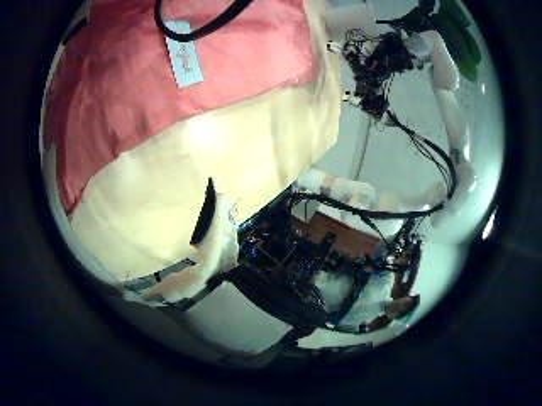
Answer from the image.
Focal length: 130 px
40 cm: is point (353, 63) farther than that from the camera? True or false? false
In the actual world, point (165, 144) is how far from point (241, 163)? Use cm. Number only. 14.8
Where along the depth axis is point (331, 153), counting from the camera? Use cm. Number only. 126.9
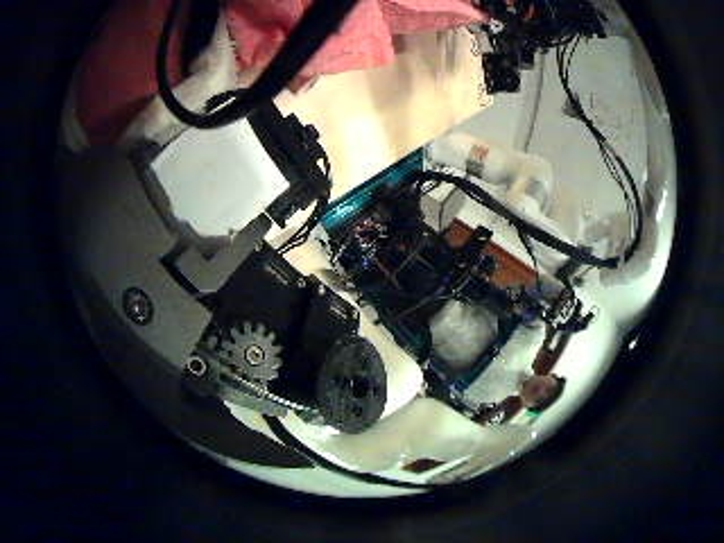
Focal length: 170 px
30 cm: is point (403, 177) farther than that from the camera? True or false? true
In the actual world, point (367, 71) is how far from point (501, 184)? Use cm. Number only. 36.9
Where along the depth axis is point (433, 125), counting from the camera? Use cm. Number only. 36.2
